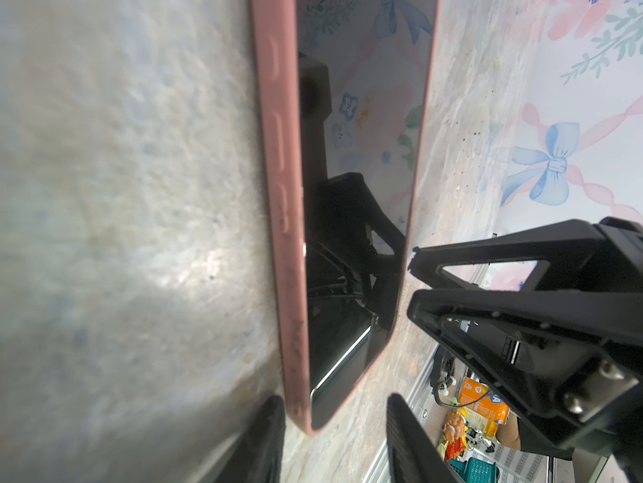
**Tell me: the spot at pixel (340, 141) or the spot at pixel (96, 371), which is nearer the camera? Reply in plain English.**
The spot at pixel (96, 371) is nearer the lens.

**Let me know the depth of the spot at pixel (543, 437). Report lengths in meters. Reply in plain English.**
I'd say 0.110 meters.

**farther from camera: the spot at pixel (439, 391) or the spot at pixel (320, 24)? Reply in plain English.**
My answer is the spot at pixel (439, 391).

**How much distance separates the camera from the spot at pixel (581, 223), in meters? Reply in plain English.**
0.126 meters from the camera.

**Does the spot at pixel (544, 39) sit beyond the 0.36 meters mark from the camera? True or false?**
true

